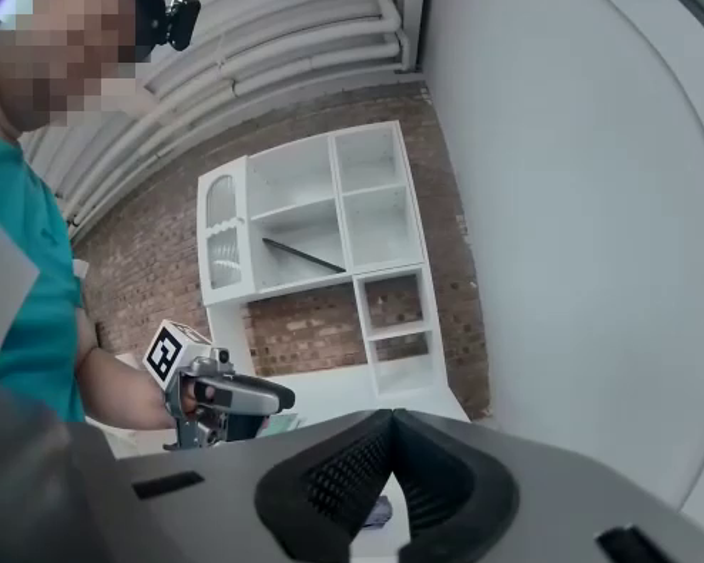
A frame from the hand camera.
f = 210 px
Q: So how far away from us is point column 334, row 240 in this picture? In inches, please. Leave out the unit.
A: 42.5
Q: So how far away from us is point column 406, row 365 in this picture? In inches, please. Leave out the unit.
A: 38.4
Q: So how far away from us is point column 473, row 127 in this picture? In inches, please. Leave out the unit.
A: 28.7
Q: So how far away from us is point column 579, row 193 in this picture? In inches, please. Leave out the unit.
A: 12.0
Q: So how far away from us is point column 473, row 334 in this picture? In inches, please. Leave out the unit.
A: 39.0
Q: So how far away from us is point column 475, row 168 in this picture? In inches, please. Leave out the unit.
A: 32.0
